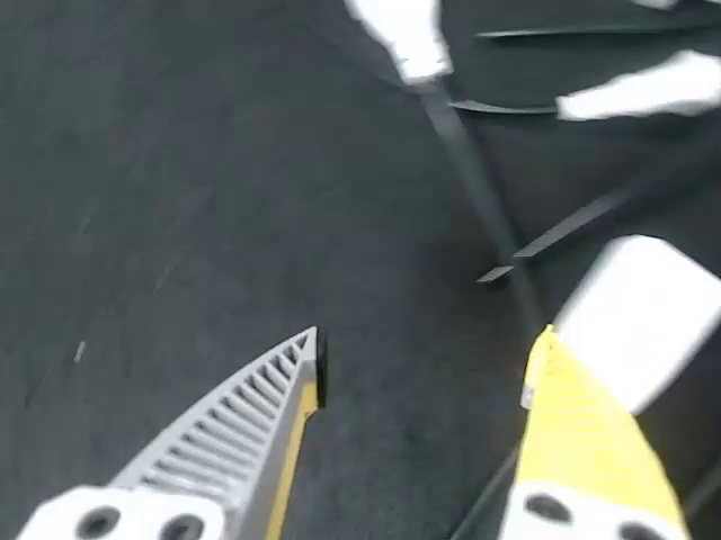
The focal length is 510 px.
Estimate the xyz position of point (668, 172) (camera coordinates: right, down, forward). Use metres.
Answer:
(0.106, -0.030, 0.171)

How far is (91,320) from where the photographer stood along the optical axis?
7.76 inches

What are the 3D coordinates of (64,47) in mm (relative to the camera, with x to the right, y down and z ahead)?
(-114, -87, 207)

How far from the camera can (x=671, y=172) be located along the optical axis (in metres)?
0.171

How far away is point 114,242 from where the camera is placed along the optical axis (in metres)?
0.198

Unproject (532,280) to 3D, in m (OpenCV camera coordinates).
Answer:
(0.063, 0.006, 0.175)

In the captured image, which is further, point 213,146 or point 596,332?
point 213,146

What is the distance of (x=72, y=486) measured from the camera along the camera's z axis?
0.635 feet

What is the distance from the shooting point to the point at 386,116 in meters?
0.186

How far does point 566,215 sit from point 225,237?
121mm

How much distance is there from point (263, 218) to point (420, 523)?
0.120 metres

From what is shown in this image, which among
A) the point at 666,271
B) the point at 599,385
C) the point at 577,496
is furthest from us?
the point at 666,271

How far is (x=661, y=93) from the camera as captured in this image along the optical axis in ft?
0.518

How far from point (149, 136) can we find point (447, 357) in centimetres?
14.0

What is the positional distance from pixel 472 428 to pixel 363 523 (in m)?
0.050

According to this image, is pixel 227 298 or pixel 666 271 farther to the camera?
pixel 227 298

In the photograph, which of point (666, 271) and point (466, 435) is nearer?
point (666, 271)

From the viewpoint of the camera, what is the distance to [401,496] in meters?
0.176

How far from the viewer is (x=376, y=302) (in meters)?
0.182

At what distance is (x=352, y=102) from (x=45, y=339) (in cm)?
14.8

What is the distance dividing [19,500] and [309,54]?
0.664 feet

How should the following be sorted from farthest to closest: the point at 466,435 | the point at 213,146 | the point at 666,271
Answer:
the point at 213,146 → the point at 466,435 → the point at 666,271

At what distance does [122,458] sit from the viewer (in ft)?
0.628
